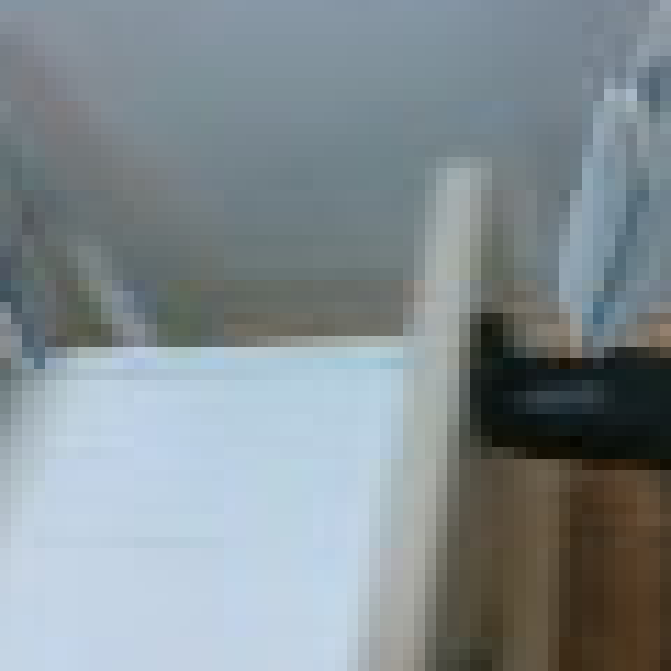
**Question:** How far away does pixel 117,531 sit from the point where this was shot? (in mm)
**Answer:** Roughly 403 millimeters from the viewpoint.

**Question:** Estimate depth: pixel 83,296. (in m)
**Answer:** Approximately 0.511 meters.

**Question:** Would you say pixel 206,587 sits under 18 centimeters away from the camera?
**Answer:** no

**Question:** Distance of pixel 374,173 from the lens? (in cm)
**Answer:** The depth is 50.5 centimeters.

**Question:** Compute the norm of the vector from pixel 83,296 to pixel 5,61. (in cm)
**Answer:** About 10.3 centimeters, straight-line.

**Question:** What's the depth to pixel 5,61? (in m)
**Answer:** Approximately 0.488 meters.

